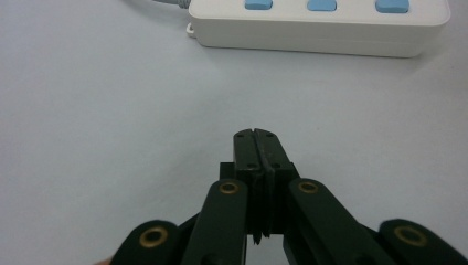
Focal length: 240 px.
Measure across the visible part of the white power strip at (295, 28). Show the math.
Actual size ~ 17.5 cm
Endpoints: (187, 28), (440, 28)
Size in pixels = 440 - 187 = 253 px
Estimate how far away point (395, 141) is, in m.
0.145
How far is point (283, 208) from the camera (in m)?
0.079
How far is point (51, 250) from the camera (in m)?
0.137
